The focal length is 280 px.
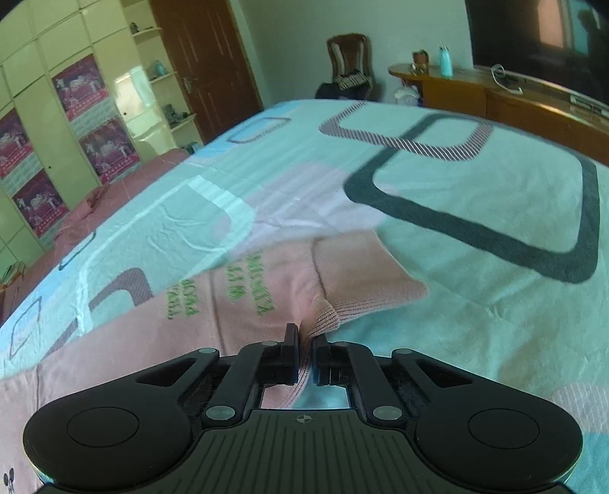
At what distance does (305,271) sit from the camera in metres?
0.21

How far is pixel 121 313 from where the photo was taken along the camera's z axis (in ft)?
0.81

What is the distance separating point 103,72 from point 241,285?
244.0cm

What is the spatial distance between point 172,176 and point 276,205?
29.3 cm

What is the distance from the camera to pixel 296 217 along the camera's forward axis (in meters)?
0.27

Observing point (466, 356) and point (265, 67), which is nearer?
point (466, 356)

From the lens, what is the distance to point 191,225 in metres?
0.32

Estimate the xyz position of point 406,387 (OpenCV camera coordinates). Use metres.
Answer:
(0.028, 0.034, 0.070)

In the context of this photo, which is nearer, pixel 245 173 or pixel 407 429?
pixel 407 429

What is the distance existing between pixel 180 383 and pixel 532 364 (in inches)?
6.73

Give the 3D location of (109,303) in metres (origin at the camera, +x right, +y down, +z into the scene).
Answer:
(-0.220, 0.045, 0.266)

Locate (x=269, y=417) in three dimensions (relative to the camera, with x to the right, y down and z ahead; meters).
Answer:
(-0.008, 0.034, 0.056)

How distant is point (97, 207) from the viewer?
1313 mm

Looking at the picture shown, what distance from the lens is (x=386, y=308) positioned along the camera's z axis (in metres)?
0.16

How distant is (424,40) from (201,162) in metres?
1.71

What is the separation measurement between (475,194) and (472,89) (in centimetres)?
124.1

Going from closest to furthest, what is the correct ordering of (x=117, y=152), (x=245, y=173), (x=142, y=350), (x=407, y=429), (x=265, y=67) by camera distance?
(x=407, y=429) → (x=142, y=350) → (x=245, y=173) → (x=117, y=152) → (x=265, y=67)

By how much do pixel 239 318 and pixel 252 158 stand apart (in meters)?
0.28

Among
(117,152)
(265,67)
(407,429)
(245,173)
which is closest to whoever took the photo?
(407,429)

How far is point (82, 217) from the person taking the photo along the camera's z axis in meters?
1.27

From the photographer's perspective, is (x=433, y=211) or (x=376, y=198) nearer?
(x=433, y=211)

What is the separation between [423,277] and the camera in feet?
0.60

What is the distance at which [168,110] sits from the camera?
219.2cm
